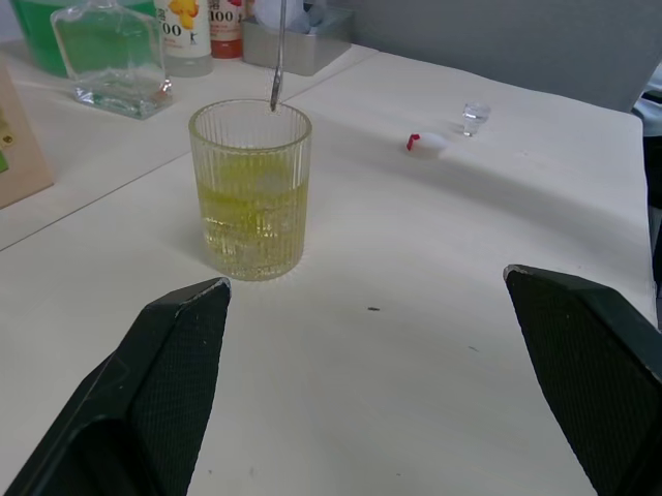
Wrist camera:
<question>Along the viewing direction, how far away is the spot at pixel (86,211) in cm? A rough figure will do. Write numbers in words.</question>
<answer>thirty-two centimetres</answer>
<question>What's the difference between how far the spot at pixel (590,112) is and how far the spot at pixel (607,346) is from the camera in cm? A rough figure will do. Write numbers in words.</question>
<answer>fifty centimetres</answer>
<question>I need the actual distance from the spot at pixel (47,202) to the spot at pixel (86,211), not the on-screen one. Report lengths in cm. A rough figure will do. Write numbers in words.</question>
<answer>three centimetres</answer>
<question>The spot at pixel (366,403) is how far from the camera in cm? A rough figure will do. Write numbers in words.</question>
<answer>twenty-one centimetres</answer>
